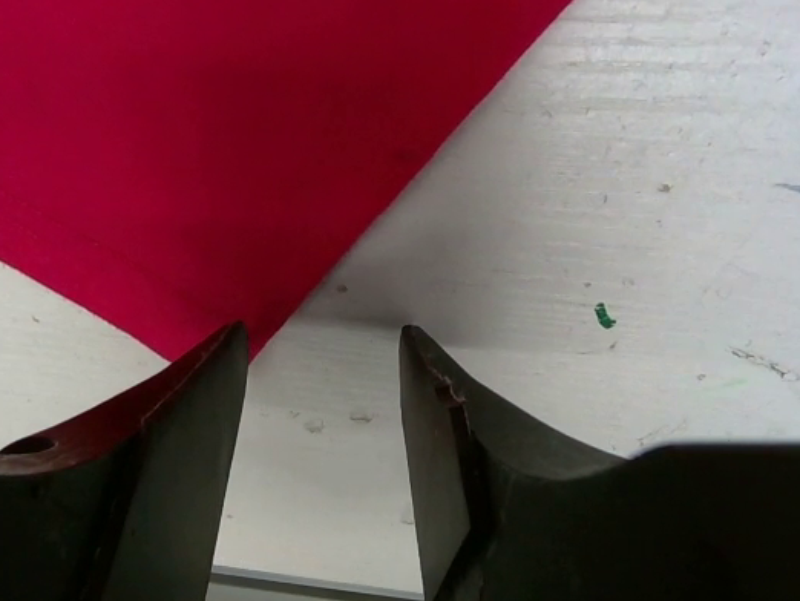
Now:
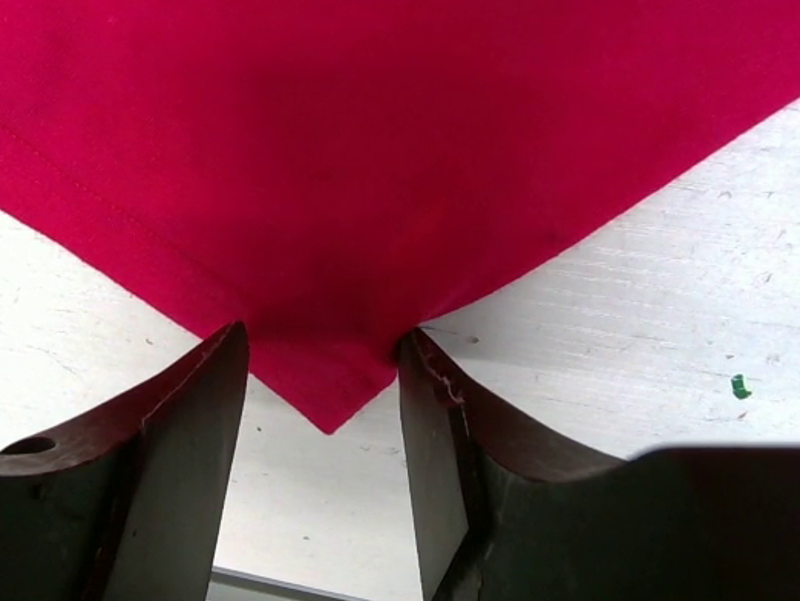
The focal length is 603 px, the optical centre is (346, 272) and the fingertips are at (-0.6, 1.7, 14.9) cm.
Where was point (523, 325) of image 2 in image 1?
[393, 272]
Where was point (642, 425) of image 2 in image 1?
[523, 364]
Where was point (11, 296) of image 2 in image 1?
out of view
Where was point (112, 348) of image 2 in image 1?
[2, 330]
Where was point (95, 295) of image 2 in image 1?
out of view
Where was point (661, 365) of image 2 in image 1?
[526, 300]
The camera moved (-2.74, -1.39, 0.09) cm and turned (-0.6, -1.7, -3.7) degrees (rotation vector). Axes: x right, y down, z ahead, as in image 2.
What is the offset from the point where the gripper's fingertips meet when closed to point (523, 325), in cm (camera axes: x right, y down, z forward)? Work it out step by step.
Same point in image 1: (393, 272)
Lens distortion: small
Corrected for the turn = (393, 272) rotated by (0.6, 1.7, 3.7) degrees = (411, 269)
Disparity in x = 411 - 523 = -112 px
Pixels from centre = 411 - 346 = 65 px
Depth = (focal length · move right - pixels from centre · move ahead) / disparity = (603 · (-2.74) - 65 · 0.09) / (-112) = (-1652.22 - 5.85) / (-112) = -1658.07 / (-112) = 14.8 cm
Right of the camera = (x - centre x) · depth / focal length = (523 - 346) · 14.8 / 603 = 4.3 cm
Down from the camera = (y - centre y) · depth / focal length = (325 - 272) · 14.8 / 603 = 1.3 cm
Offset = (right, down, depth) - fingertips = (4.3, 1.3, 14.8) - (-0.6, 1.7, 14.9) = (4.9, -0.4, -0.1) cm
Would the fingertips close on that exact spot? maybe
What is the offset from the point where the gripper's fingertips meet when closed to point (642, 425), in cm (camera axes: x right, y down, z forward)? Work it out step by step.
Same point in image 1: (523, 364)
Lens distortion: small
Corrected for the turn = (523, 364) rotated by (0.6, 1.7, 3.7) degrees = (536, 370)
Disparity in x = 536 - 642 = -106 px
Pixels from centre = 536 - 346 = 190 px
Depth = (focal length · move right - pixels from centre · move ahead) / disparity = (603 · (-2.74) - 190 · 0.09) / (-106) = (-1652.22 - 17.1) / (-106) = -1669.32 / (-106) = 15.7 cm
Right of the camera = (x - centre x) · depth / focal length = (642 - 346) · 15.7 / 603 = 7.7 cm
Down from the camera = (y - centre y) · depth / focal length = (425 - 272) · 15.7 / 603 = 4.0 cm
Offset = (right, down, depth) - fingertips = (7.7, 4.0, 15.7) - (-0.6, 1.7, 14.9) = (8.3, 2.3, 0.8) cm
Would the fingertips close on that exact spot? no
